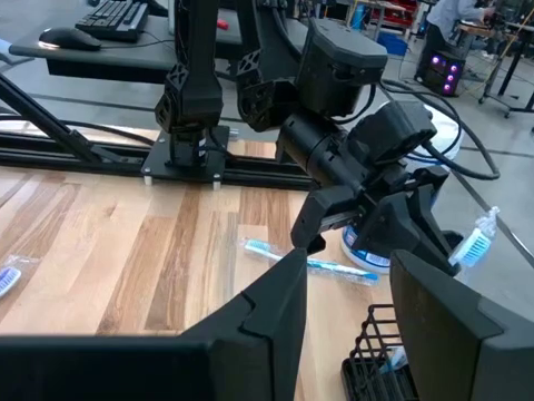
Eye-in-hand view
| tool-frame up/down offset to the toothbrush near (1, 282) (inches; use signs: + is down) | 6.0 |
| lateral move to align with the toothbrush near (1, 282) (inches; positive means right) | -13.1 |
